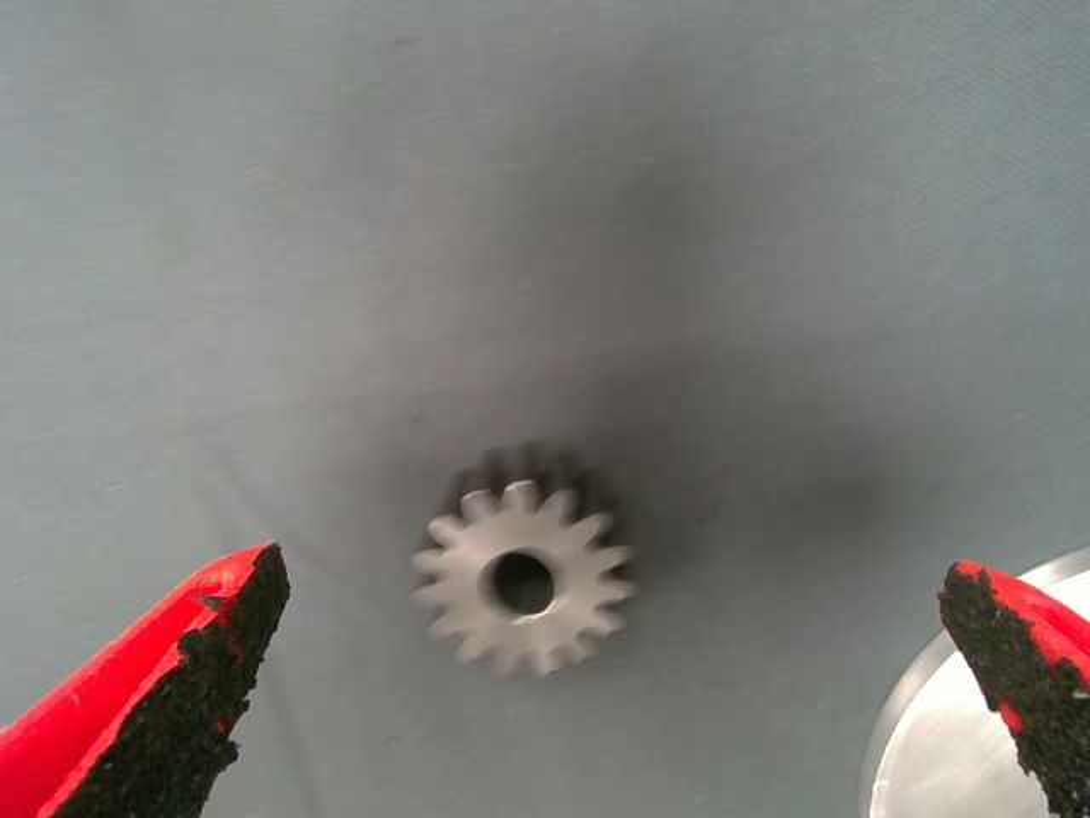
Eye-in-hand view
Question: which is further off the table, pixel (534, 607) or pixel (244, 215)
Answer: Pixel (534, 607) is higher.

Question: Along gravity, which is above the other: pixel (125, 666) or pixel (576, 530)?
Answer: It's pixel (125, 666).

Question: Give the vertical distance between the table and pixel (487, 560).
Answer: Its height is 26 millimetres.

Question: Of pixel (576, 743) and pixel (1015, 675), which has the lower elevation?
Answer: Pixel (576, 743) is lower.

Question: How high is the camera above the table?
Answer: The camera is at 143 millimetres.

